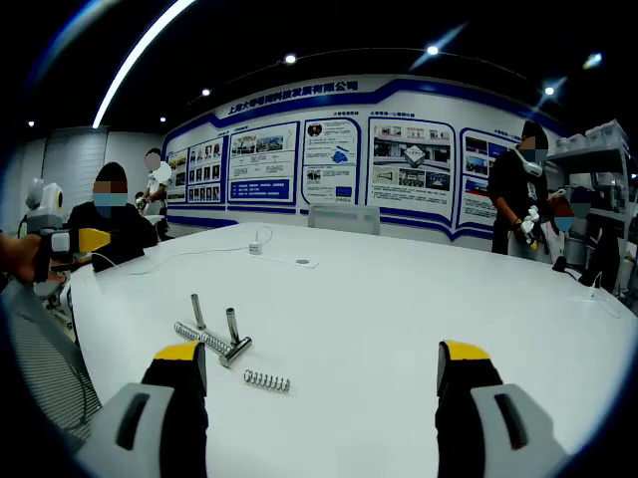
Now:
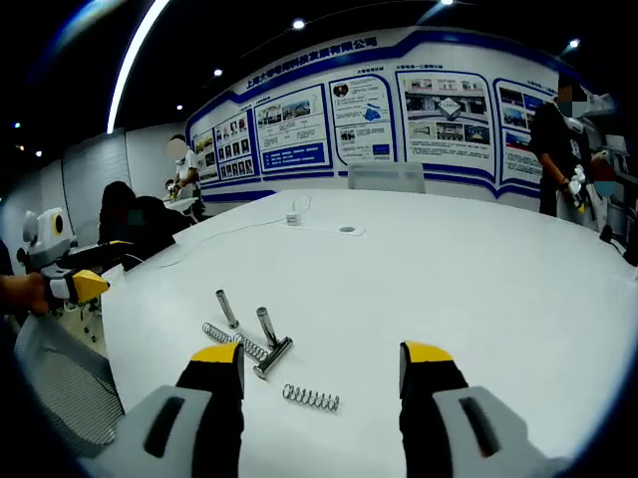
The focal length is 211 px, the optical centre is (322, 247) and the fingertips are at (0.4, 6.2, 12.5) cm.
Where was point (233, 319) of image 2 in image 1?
[202, 321]
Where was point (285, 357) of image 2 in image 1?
[245, 352]
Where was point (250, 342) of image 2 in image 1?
[216, 339]
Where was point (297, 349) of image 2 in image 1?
[256, 348]
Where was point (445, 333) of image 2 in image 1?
[395, 347]
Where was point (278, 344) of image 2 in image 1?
[240, 341]
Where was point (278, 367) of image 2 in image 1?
[239, 360]
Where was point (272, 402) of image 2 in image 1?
[235, 385]
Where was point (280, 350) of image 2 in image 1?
[241, 346]
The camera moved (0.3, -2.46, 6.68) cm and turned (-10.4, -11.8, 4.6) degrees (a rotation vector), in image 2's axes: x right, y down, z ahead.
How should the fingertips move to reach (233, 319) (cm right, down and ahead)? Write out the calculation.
Match in image 1: (202, 321)
Lens distortion: too large to triangulate
Depth by eye ≈ 25.6 cm
Right of the camera ≈ -12.0 cm
Down from the camera ≈ 9.8 cm
From the fingertips = (right, down, depth) − fingertips = (-12.0, 9.8, 25.6) − (0.4, 6.2, 12.5) = (-12.4, 3.6, 13.1) cm
Would the fingertips close on that exact spot? no
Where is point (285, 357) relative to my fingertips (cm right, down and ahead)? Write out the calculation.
Match in image 1: (245, 352)
Lens distortion: too large to triangulate
Depth by eye ≈ 21.2 cm
Right of the camera ≈ -4.2 cm
Down from the camera ≈ 12.4 cm
From the fingertips = (right, down, depth) − fingertips = (-4.2, 12.4, 21.2) − (0.4, 6.2, 12.5) = (-4.6, 6.2, 8.7) cm
Would the fingertips close on that exact spot? no
